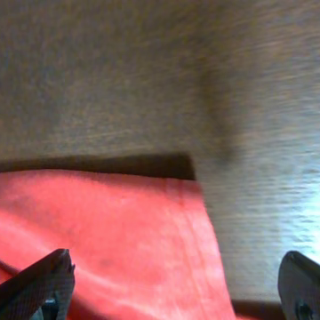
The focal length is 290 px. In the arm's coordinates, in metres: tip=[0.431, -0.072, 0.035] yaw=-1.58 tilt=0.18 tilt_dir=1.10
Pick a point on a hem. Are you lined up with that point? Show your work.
Hem: at (187, 240)
Spot straight below the gripper: (191, 203)
Offset right in the picture ~ -0.001 m
Offset up in the picture ~ -0.020 m
Picture right, in the arm's axes = (cos(yaw), sin(yaw)) = (cos(-1.58), sin(-1.58)) = (-0.009, -1.000)
Picture up, in the arm's axes = (-sin(yaw), cos(yaw)) = (1.000, -0.009)
Move = offset right * picture right + offset up * picture up = -0.001 * (-0.009, -1.000) + (-0.020) * (1.000, -0.009) = (-0.020, 0.001) m
New position = tip + move = (0.431, -0.072) + (-0.020, 0.001) = (0.411, -0.071) m
Distance to move = sqrt((-0.020)**2 + 0.001**2) = 0.02002 m
Lined up (within 0.02 m)? 0.02002 >= 0.02, so no
